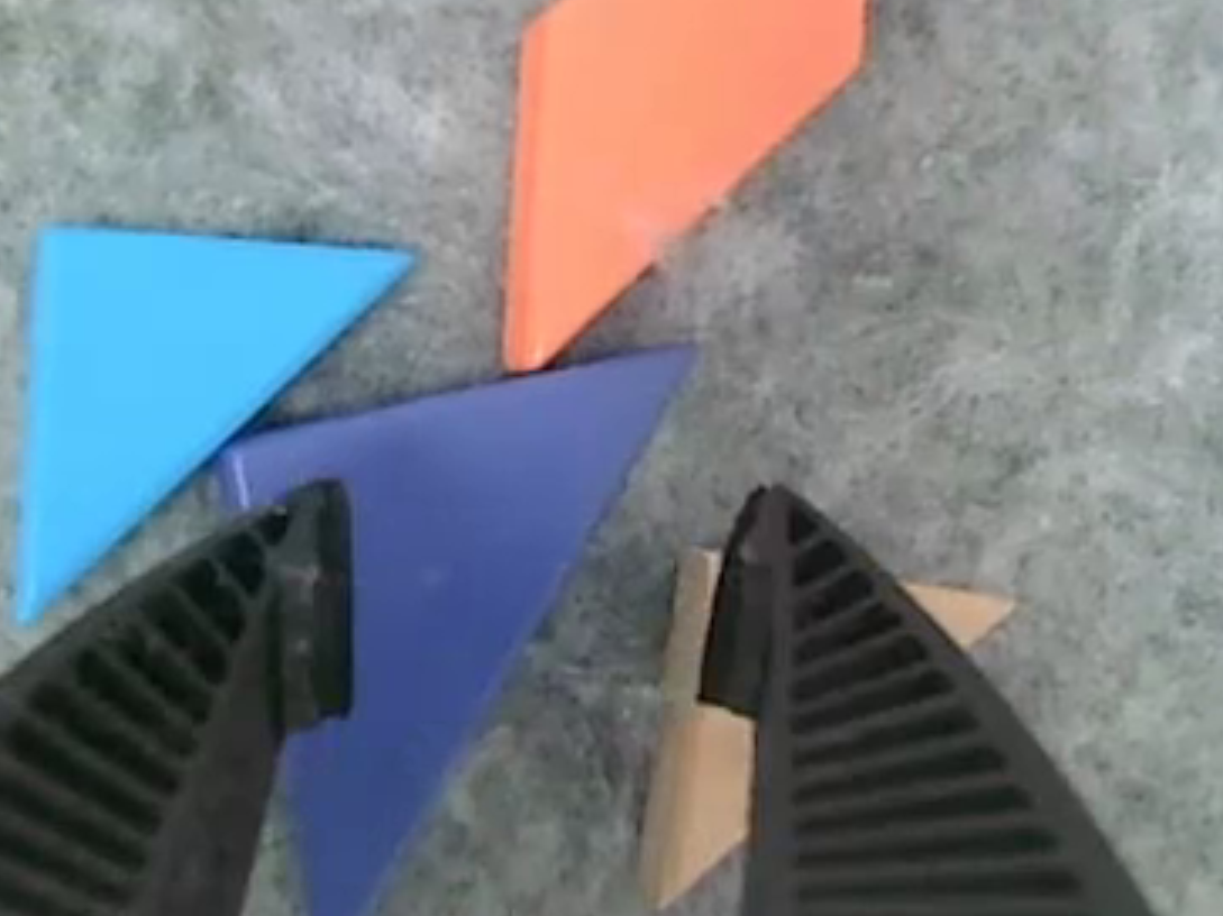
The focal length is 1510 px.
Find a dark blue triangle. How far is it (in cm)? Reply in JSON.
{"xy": [439, 574], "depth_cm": 14.3}
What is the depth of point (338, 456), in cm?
14.1
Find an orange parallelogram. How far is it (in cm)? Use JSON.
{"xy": [692, 55], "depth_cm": 15.3}
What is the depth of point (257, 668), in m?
0.111
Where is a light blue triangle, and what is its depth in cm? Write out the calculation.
Pixel: (136, 372)
Edge pixels: (33, 242), (221, 445)
Size in the image = sqrt((221 - 33)**2 + (445 - 242)**2) = 277 px
Physical size ~ 2.5 cm
Depth = focal length * physical size / size in the image = 1510 * 2.5 / 277 = 13.6 cm
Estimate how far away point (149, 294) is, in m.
0.137
